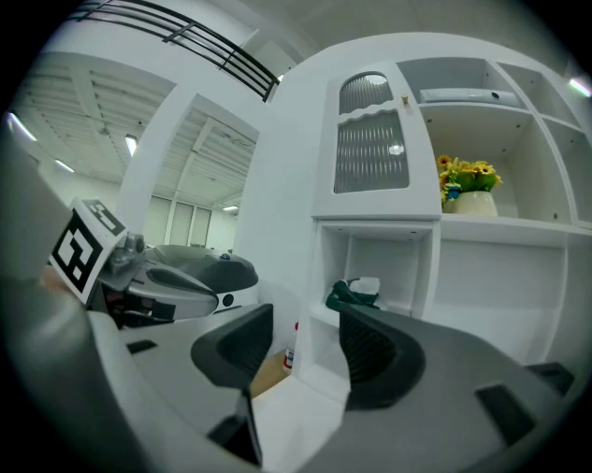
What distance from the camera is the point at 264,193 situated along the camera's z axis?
1.06m

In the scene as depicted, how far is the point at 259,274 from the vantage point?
946mm

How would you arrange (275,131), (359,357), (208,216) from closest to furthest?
(359,357) → (275,131) → (208,216)

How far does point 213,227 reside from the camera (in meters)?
5.69

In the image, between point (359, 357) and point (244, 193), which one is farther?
point (244, 193)

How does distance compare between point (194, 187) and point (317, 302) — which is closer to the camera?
point (317, 302)

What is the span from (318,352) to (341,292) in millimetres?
265

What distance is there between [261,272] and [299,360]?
0.65 metres

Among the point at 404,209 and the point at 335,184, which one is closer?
the point at 404,209

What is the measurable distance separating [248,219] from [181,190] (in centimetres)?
458.0

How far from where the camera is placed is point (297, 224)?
78.0 cm

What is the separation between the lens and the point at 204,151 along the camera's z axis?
2085 mm

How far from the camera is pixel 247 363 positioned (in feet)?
0.22

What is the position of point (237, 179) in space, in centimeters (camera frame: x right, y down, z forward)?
(-141.3, -137.2, 310.9)

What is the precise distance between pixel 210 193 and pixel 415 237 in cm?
510.9

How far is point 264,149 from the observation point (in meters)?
1.22

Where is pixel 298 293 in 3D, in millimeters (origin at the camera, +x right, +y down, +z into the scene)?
(14, 294, 704)

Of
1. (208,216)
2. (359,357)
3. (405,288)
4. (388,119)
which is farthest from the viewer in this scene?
(208,216)

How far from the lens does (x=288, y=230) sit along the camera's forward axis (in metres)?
0.82

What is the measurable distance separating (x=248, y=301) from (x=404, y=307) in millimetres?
655

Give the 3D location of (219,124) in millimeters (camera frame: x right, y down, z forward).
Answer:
(-949, -1367, 1345)

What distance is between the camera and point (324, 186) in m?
0.36

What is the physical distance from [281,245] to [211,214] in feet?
20.05
